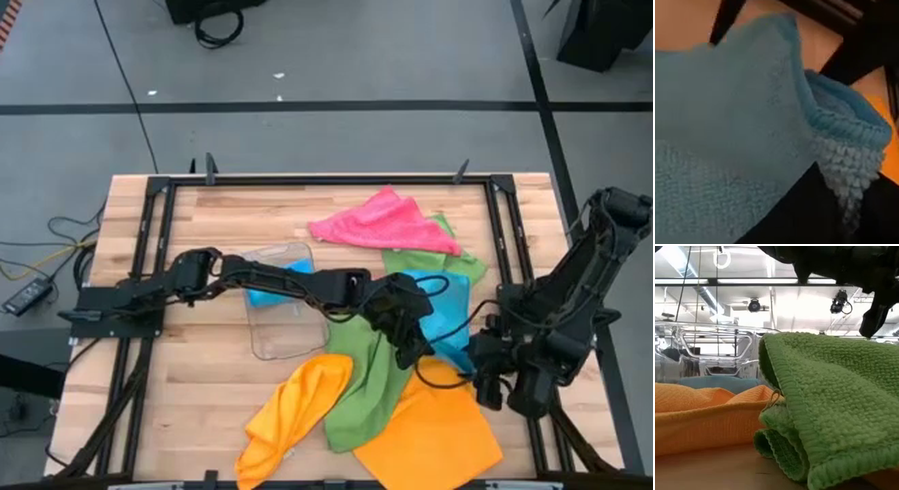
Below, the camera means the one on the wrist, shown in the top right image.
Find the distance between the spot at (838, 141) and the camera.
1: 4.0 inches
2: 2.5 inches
1
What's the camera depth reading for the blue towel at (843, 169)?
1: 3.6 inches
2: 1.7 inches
1
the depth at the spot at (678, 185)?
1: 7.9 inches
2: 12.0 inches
1
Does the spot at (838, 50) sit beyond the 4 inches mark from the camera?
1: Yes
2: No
1
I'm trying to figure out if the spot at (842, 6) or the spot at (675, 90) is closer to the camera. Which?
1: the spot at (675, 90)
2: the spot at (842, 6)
1
